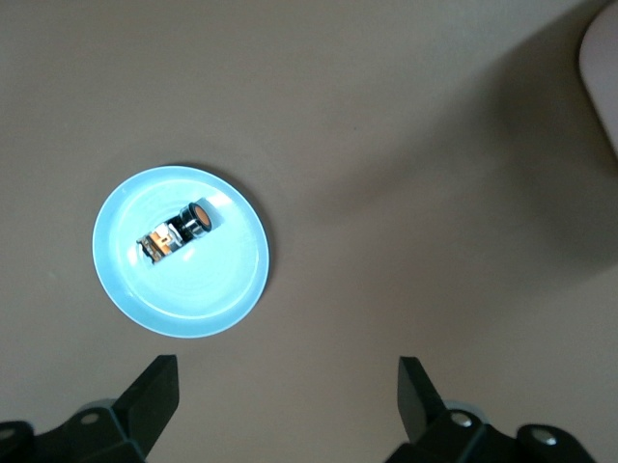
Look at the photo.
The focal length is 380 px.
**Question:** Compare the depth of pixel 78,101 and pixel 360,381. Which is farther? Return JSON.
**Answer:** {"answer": "pixel 360,381"}

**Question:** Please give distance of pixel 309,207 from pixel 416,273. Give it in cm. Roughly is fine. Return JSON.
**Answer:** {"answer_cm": 14}

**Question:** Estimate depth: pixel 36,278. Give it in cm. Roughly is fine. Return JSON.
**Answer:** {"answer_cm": 42}

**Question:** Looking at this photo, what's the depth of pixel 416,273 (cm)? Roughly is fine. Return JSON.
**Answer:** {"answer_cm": 41}

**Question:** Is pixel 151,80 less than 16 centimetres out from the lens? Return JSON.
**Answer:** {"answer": false}

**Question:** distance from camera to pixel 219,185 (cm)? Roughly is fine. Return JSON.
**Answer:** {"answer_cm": 38}

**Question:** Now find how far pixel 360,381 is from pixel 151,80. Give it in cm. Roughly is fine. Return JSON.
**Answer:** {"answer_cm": 40}

